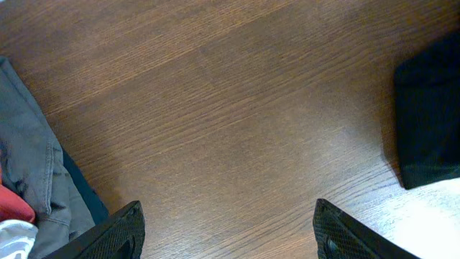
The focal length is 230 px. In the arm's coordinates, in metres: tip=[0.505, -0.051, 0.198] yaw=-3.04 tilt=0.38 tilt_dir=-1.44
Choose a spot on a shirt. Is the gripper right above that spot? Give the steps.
Shirt: pixel (432, 115)
Where the gripper would land: (232, 144)
Gap right in the image ≈ 0.233 m
Gap up in the image ≈ 0.040 m
Image right, in the arm's axes = (cos(yaw), sin(yaw)) = (cos(-3.04), sin(-3.04)) = (-0.995, -0.101)
Image up, in the arm's axes = (-sin(yaw), cos(yaw)) = (0.101, -0.995)
Move = gap right × image right + gap up × image up = 0.233 × (-0.995, -0.101) + 0.040 × (0.101, -0.995) = (-0.228, -0.063) m
New position = tip + move = (0.505, -0.051) + (-0.228, -0.063) = (0.277, -0.114) m
Length of the move = √((-0.228)² + (-0.063)²) = 0.237 m
Lined up (within 0.02 m)? 0.237 ≥ 0.02, so no
